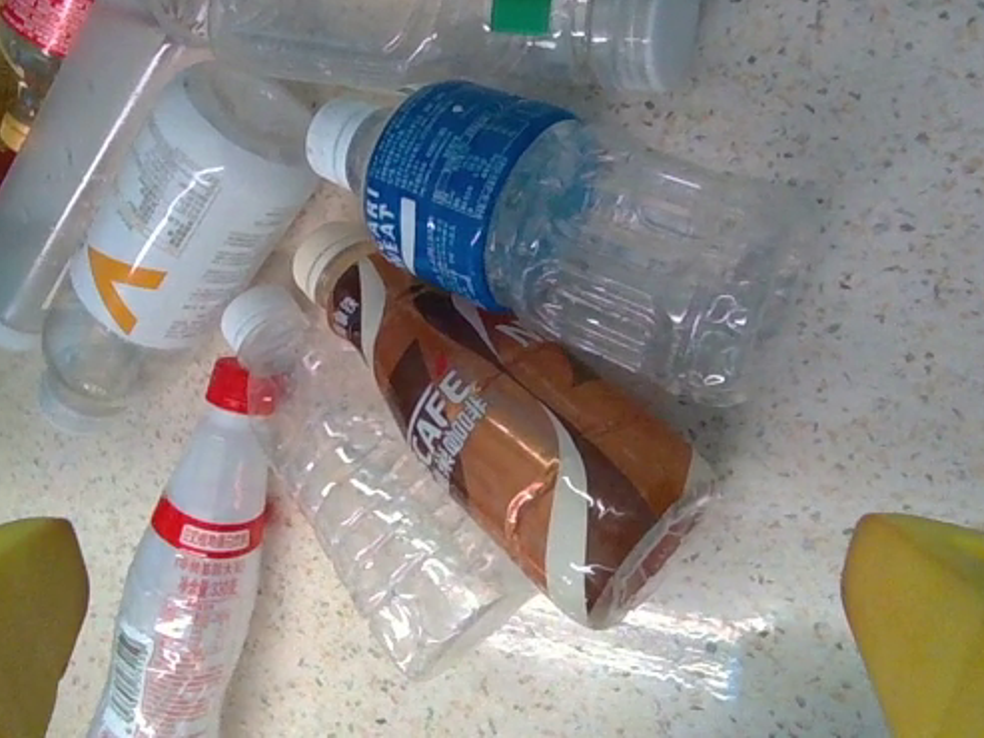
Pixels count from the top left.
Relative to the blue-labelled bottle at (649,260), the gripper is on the left.
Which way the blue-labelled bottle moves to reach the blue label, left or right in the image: left.
